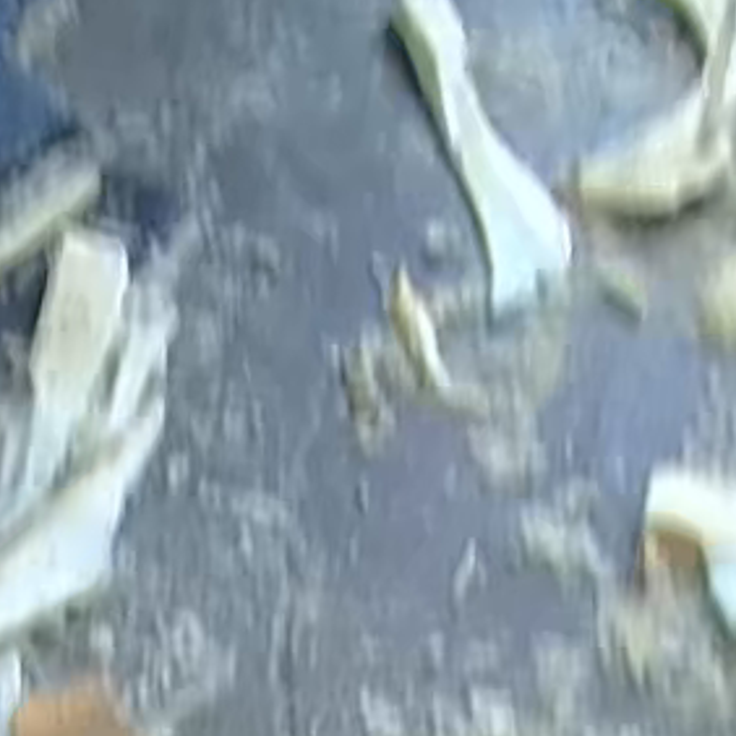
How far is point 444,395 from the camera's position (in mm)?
693

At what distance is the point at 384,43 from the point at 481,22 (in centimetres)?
5.9

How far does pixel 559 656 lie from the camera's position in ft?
2.02

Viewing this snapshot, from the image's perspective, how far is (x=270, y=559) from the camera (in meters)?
0.63

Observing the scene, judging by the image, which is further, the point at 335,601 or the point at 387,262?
the point at 387,262

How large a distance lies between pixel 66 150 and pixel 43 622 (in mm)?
269

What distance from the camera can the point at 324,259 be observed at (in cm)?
73.8

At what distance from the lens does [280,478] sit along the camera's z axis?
0.66m

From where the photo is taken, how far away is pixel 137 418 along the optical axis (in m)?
0.67

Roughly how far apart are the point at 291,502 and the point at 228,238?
15.8cm

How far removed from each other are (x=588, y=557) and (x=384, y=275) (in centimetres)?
17.9

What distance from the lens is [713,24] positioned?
0.82 metres

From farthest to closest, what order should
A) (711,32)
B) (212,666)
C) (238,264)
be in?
(711,32) → (238,264) → (212,666)

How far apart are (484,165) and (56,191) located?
0.22 metres

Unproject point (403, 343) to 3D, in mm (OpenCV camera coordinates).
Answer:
(17, -12, 708)

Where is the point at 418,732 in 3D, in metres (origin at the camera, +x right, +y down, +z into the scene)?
(0.021, 0.147, 0.589)

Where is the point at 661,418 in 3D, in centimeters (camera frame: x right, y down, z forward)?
(13.6, 2.4, 69.0)

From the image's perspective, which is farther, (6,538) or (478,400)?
(478,400)

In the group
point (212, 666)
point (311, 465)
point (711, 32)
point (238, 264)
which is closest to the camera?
point (212, 666)

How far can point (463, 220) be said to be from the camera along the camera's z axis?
751 mm

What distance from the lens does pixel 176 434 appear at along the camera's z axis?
66.7 centimetres

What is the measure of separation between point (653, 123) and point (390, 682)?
0.35 m

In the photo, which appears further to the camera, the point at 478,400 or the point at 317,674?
the point at 478,400
